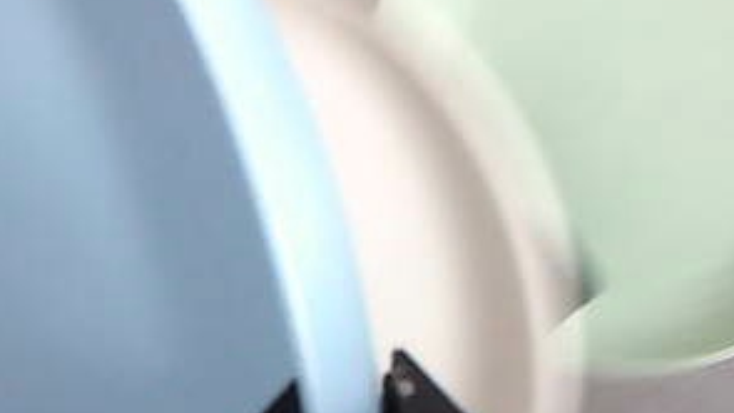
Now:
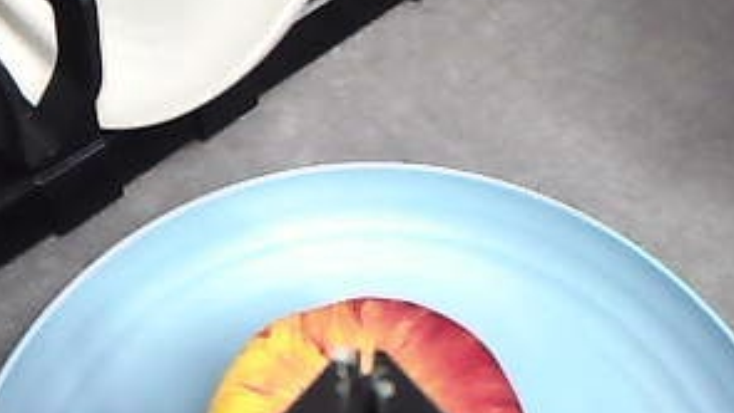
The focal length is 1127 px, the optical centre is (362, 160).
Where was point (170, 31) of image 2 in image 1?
out of view
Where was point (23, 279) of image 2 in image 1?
out of view
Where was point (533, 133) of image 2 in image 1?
out of view
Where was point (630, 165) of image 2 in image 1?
out of view
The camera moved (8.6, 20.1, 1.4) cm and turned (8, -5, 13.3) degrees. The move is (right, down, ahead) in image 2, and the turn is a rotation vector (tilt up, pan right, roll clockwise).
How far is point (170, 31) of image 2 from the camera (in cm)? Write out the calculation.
In image 1: out of view, so can't triangulate
Estimated depth ≈ 31.7 cm
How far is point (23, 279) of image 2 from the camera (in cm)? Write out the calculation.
In image 1: out of view, so can't triangulate
Estimated depth ≈ 32.4 cm
